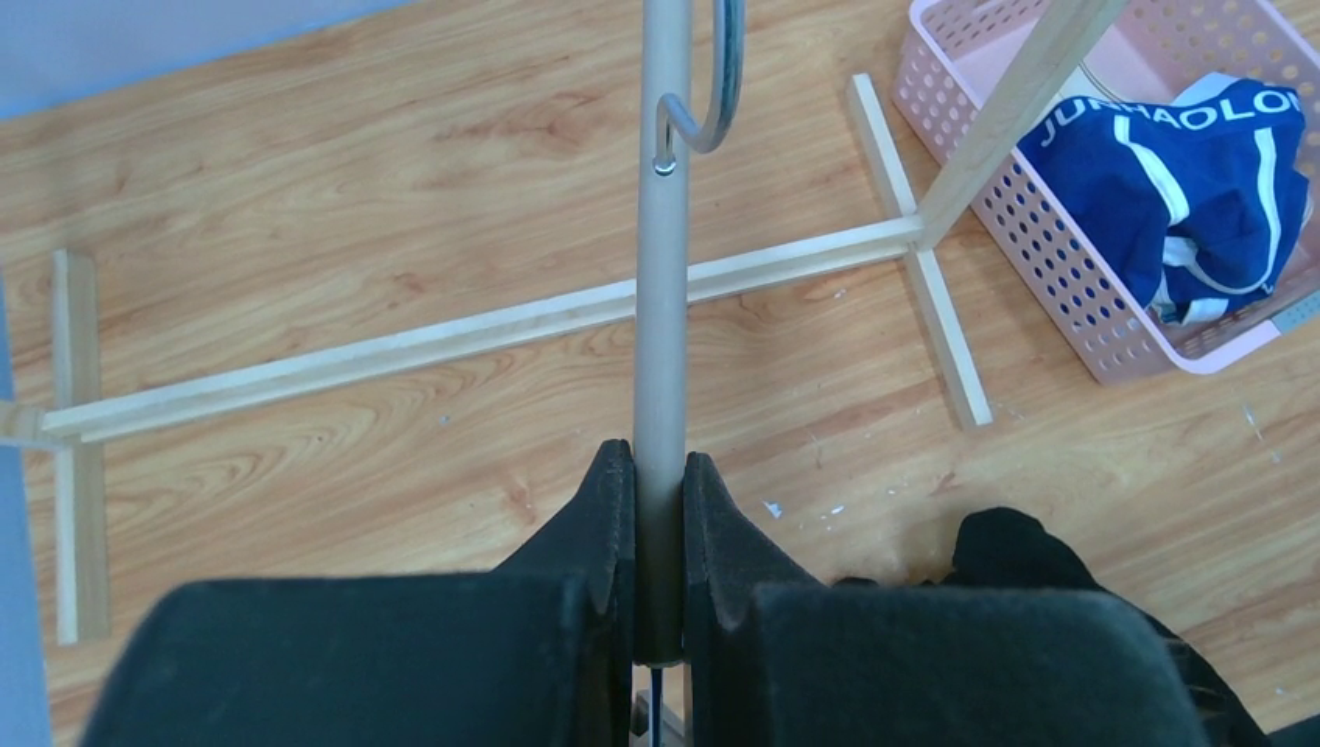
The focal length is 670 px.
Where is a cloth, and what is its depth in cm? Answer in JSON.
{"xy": [1180, 187], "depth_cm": 37.6}
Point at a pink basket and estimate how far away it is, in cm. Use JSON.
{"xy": [1176, 39], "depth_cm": 48.1}
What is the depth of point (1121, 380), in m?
0.431
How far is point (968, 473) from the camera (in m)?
0.447
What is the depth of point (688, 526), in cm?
10.1
